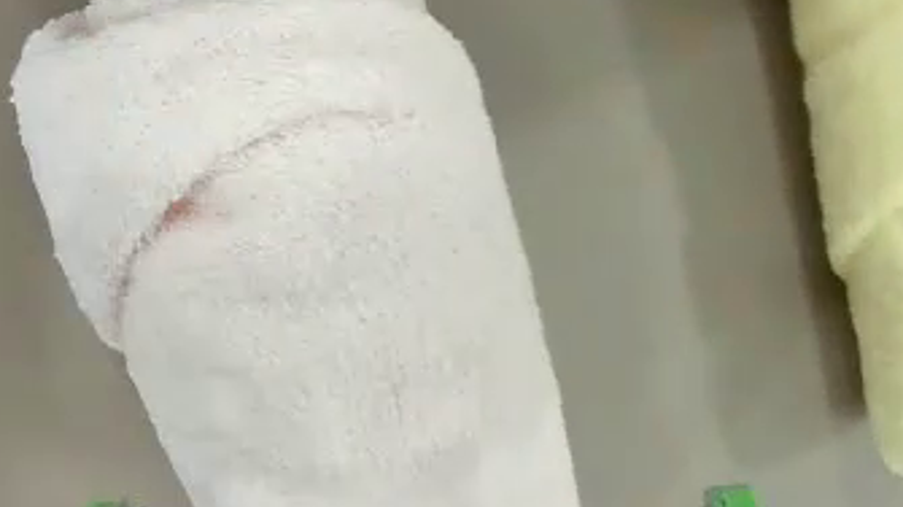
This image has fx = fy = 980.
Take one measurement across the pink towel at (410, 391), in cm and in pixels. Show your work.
Actual size ≈ 6.7 cm
Edges: (173, 468), (545, 348)
Size in pixels = √((545 − 173)² + (468 − 348)²) = 391 px
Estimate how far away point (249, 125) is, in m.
0.134
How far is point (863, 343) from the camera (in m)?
0.278
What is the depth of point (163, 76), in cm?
13.3
